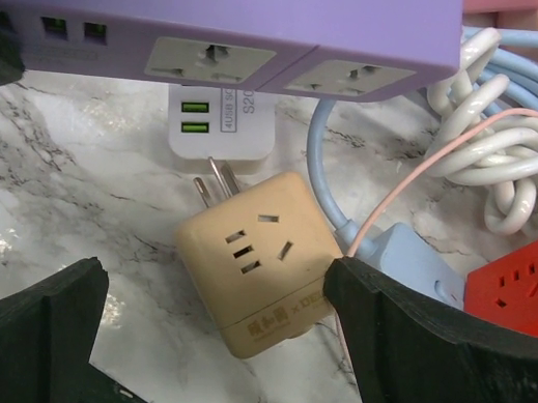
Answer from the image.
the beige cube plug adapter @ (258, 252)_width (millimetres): 54
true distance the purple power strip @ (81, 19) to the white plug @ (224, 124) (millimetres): 96
